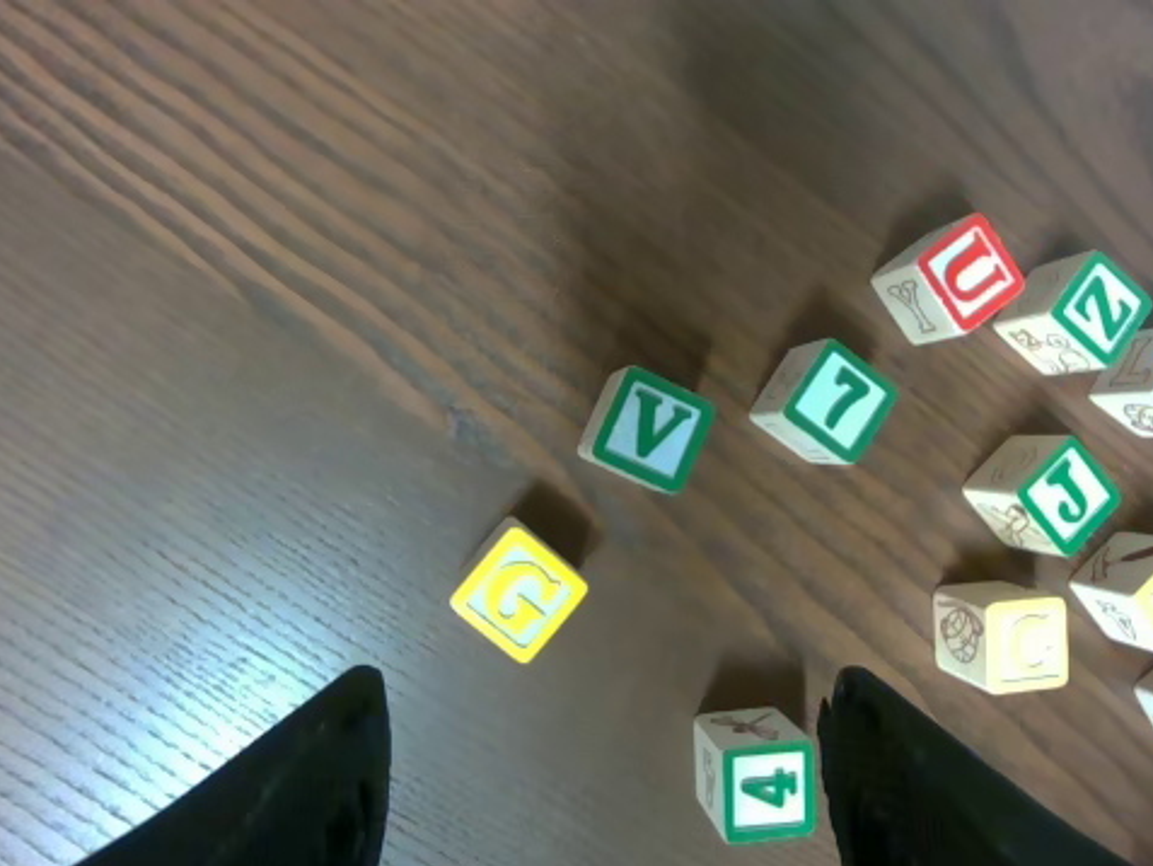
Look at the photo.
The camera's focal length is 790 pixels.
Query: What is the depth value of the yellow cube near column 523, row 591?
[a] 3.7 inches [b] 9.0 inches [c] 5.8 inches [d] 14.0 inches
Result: [b] 9.0 inches
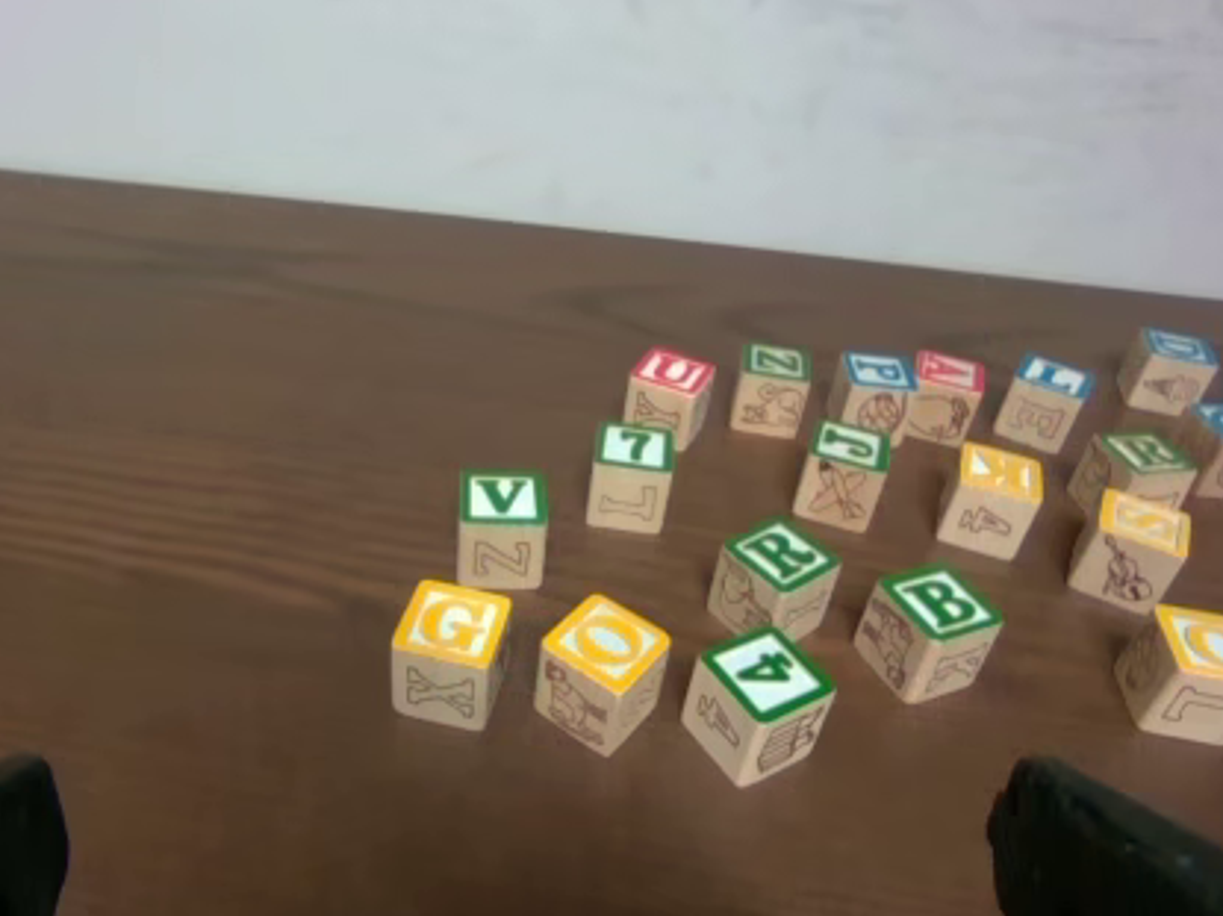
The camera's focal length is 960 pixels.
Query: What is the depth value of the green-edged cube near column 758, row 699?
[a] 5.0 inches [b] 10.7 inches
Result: [b] 10.7 inches
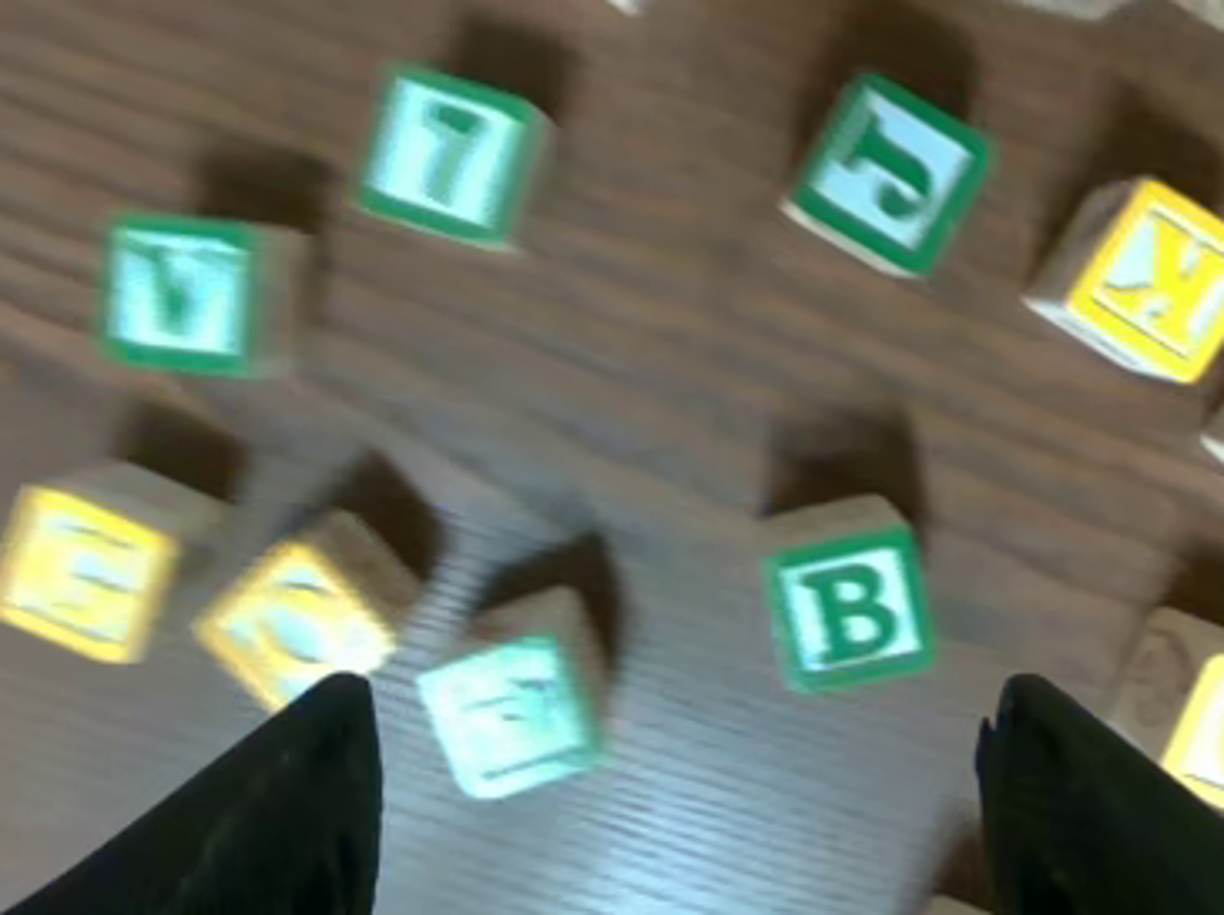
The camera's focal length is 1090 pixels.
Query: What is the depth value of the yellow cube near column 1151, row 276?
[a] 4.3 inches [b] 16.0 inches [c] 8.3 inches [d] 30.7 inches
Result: [c] 8.3 inches
